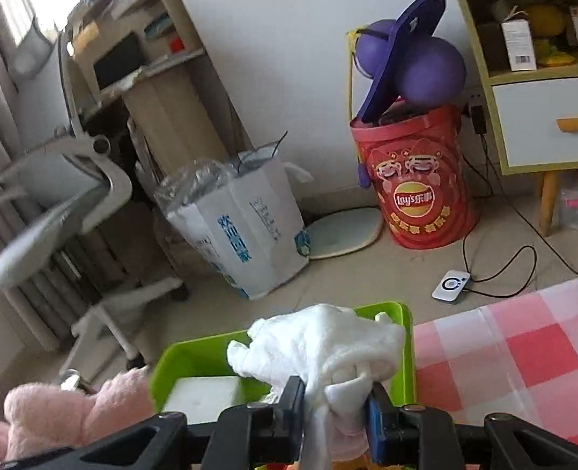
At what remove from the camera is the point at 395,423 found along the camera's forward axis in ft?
0.295

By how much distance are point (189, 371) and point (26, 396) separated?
0.232 metres

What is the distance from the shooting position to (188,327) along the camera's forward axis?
1.191 m

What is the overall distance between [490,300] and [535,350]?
0.519 meters

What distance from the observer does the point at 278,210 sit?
3.663 feet

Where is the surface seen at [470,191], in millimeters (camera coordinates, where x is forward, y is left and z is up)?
(1044, -505, 136)

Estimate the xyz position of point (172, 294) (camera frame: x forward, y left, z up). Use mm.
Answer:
(1344, 406, -196)

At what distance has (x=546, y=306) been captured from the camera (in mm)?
317

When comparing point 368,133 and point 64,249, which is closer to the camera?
point 368,133

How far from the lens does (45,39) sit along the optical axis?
3.358 ft

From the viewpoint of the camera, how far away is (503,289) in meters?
0.761

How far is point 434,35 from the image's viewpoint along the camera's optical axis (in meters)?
0.903

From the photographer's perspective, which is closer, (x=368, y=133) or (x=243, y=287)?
(x=368, y=133)

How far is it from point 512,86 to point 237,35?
2.742 ft

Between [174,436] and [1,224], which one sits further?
[1,224]

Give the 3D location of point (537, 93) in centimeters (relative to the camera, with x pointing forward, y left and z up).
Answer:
(64.2, -47.1, 29.8)

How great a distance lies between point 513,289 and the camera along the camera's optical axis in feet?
2.453

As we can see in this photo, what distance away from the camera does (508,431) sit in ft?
0.233

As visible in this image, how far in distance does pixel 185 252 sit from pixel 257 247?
0.387 metres

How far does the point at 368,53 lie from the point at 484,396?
776 millimetres

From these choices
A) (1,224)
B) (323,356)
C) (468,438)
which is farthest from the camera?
(1,224)

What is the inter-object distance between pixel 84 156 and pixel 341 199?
2.708 ft

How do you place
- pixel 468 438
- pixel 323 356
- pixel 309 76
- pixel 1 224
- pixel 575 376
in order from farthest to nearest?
1. pixel 1 224
2. pixel 309 76
3. pixel 575 376
4. pixel 323 356
5. pixel 468 438
